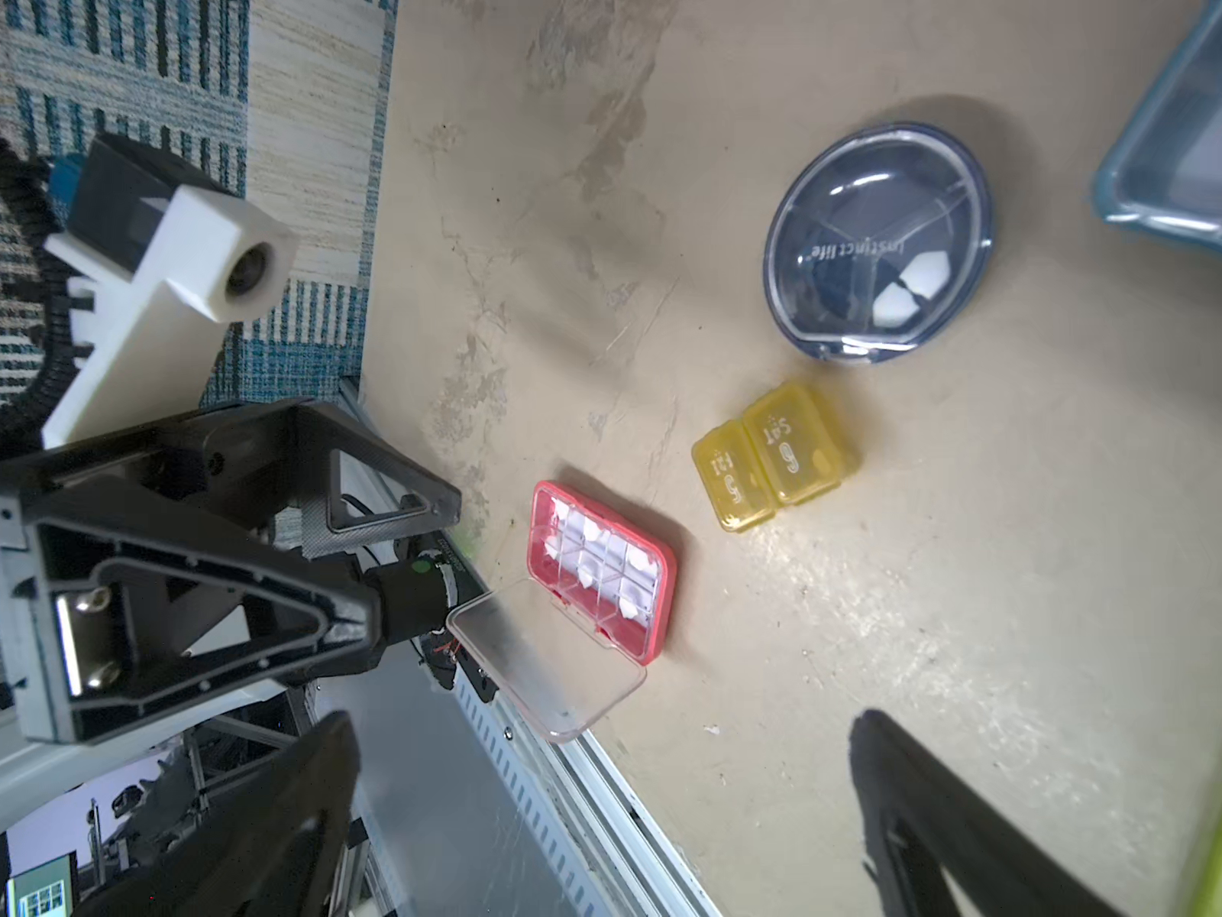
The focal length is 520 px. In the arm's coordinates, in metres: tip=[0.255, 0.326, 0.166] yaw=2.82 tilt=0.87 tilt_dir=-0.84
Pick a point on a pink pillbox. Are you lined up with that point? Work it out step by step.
Pink pillbox: pixel (599, 567)
Where the gripper would land if lowered vertically: (888, 574)
Gap right in the image ≈ -0.151 m
Gap up in the image ≈ -0.027 m
Image right, in the arm's axes = (cos(yaw), sin(yaw)) = (cos(2.82), sin(2.82)) = (-0.949, 0.316)
Image up, in the arm's axes = (-sin(yaw), cos(yaw)) = (-0.316, -0.949)
Move = gap right * image right + gap up * image up = -0.151 * (-0.949, 0.316) + (-0.027) * (-0.316, -0.949) = (0.152, -0.022) m
Goal = tip + move = (0.255, 0.326) + (0.152, -0.022) = (0.407, 0.304) m
Distance to move = sqrt(0.152^2 + (-0.022)^2) = 0.154 m
Lined up (within 0.02 m)? 0.154 >= 0.02, so no
